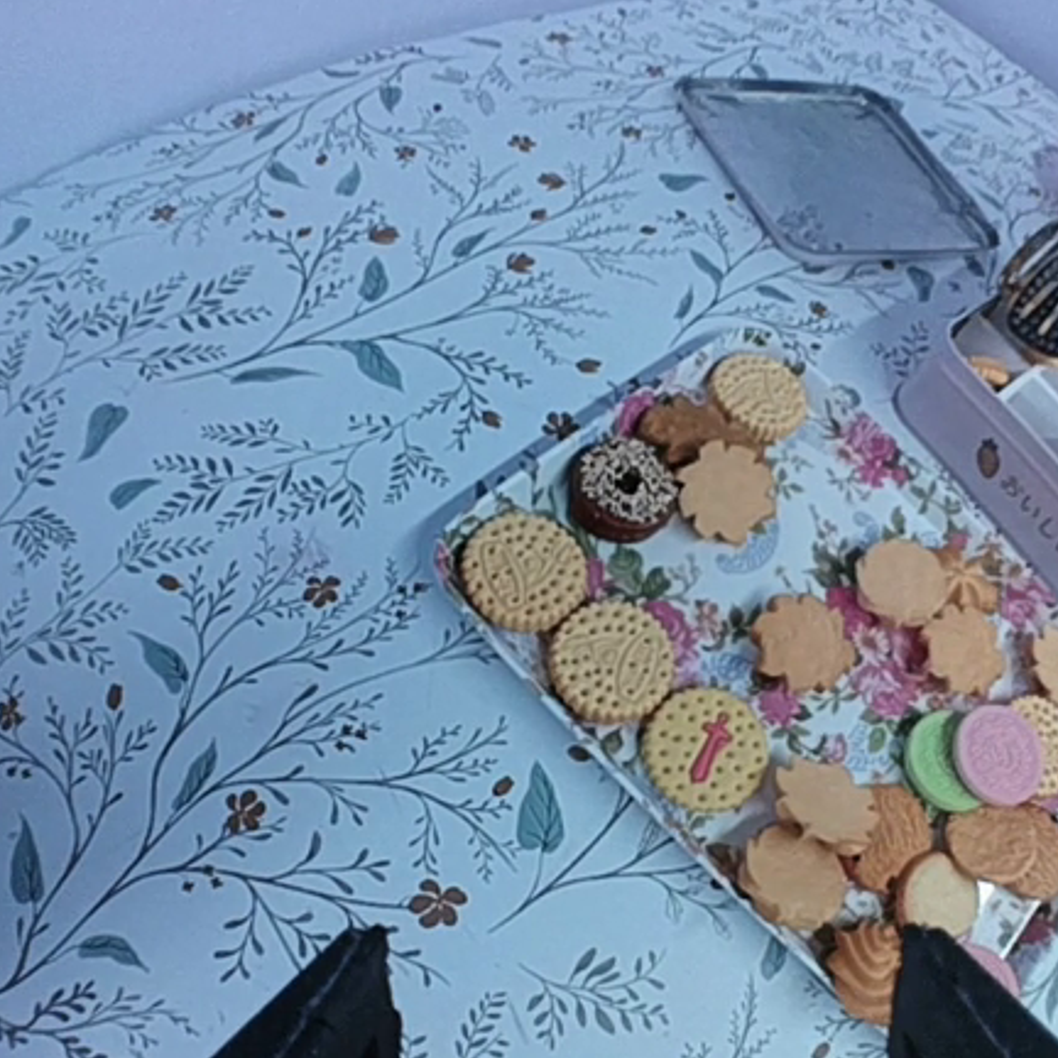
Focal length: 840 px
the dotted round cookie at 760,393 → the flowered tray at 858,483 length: 6.4 centimeters
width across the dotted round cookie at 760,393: 5.0 centimeters
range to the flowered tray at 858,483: 38.8 centimeters
